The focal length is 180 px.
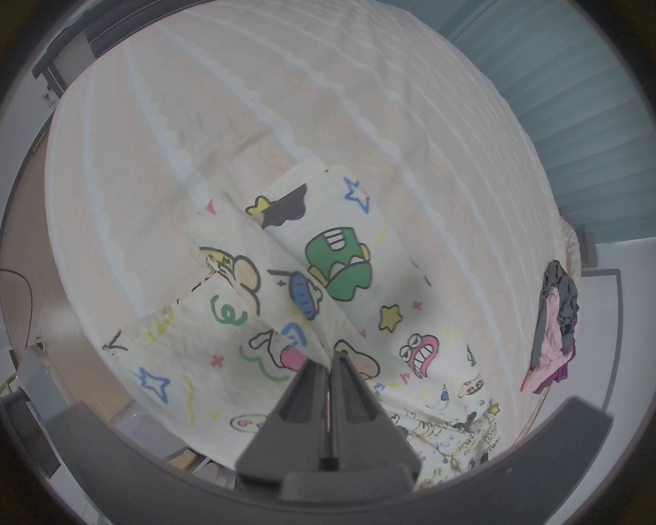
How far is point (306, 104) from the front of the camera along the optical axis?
12.3cm

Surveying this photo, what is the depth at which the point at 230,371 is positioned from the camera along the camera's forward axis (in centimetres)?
9.1

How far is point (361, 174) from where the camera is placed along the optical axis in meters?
0.133

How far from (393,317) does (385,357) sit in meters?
0.032

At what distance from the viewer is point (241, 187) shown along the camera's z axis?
107 mm

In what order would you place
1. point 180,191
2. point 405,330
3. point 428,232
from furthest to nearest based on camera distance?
point 428,232
point 405,330
point 180,191

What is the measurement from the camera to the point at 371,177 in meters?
0.135

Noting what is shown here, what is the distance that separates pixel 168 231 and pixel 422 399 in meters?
0.258

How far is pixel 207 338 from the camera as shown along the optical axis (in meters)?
0.090

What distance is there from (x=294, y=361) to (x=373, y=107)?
237 millimetres

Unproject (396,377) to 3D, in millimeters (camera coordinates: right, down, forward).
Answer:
(56, 94, 125)

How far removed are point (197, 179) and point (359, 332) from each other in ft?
0.505

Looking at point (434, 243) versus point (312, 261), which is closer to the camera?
point (312, 261)

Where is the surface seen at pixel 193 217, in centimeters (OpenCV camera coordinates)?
(-8.7, -3.0, 9.7)

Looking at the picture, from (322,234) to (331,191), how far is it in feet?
0.106

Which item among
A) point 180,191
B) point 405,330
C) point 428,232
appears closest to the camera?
point 180,191

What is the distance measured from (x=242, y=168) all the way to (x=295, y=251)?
7.1 cm

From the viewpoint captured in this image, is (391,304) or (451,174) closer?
(391,304)

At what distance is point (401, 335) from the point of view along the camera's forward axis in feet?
0.414

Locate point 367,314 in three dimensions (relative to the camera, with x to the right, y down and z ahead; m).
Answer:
(0.028, 0.036, 0.119)

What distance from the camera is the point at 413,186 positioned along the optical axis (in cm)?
14.8

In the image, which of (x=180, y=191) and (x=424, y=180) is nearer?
(x=180, y=191)

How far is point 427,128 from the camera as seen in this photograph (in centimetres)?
16.3
